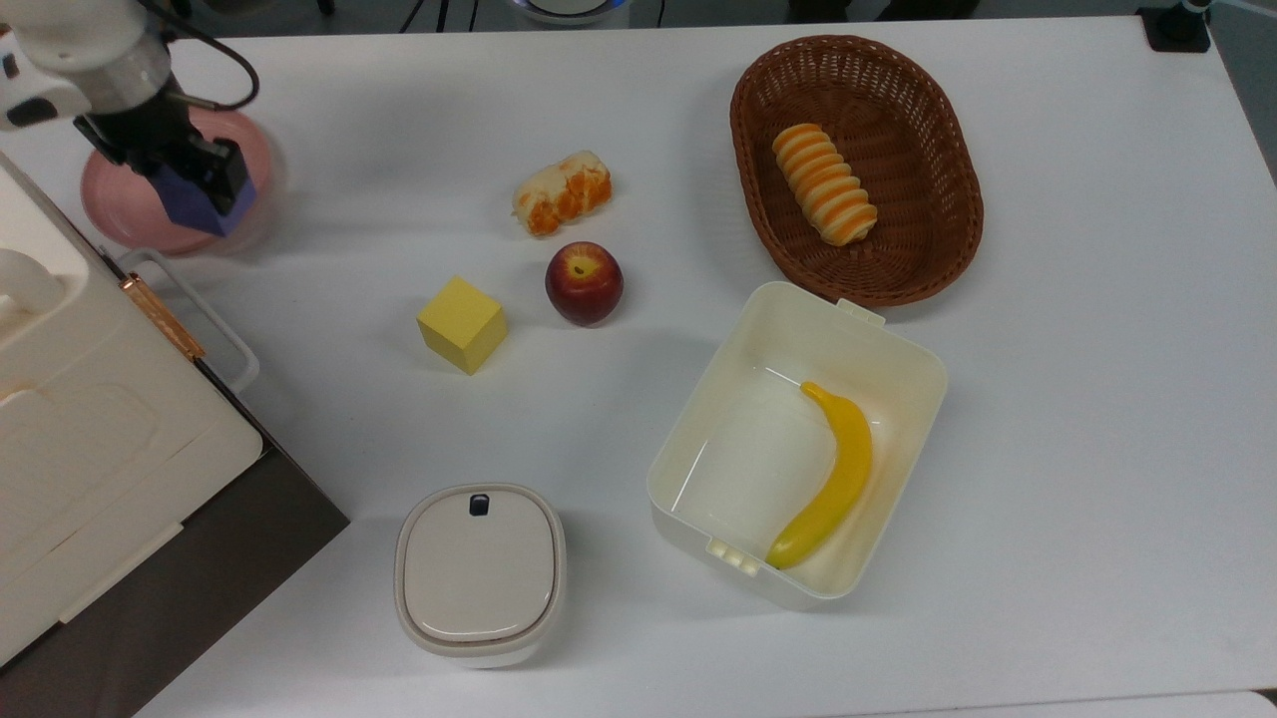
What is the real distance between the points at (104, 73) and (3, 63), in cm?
7.7
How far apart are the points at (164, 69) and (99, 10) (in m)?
0.08
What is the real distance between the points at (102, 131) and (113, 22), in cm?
11.4
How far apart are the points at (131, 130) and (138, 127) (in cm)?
0.6
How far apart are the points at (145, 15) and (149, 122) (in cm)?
8.5
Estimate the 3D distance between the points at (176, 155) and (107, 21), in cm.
15.7
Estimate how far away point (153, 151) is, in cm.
75.8
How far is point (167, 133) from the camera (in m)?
0.71
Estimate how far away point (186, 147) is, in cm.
73.7
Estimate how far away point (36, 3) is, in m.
0.56
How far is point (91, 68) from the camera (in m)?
0.62
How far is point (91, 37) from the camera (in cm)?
60.5
